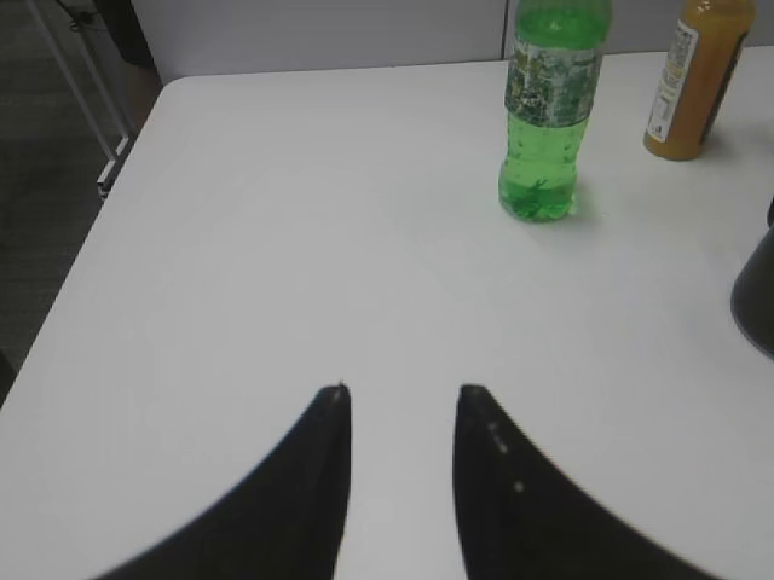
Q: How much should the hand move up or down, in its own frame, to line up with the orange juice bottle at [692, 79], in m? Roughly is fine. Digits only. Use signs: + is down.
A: -0.05
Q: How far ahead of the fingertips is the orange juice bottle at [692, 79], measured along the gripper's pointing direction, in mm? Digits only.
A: 384
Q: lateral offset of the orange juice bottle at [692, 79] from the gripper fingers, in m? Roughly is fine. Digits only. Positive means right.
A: 0.23
